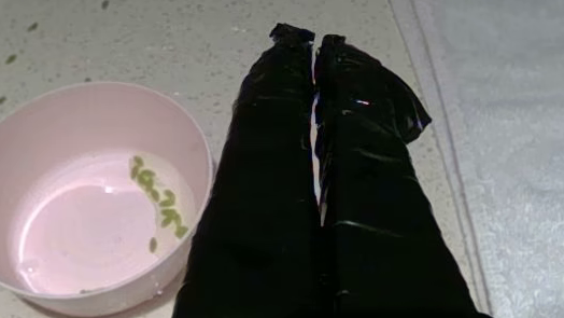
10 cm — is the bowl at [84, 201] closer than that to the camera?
No.
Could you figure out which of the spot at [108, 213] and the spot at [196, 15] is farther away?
spot at [196, 15]
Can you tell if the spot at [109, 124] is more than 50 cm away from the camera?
No.
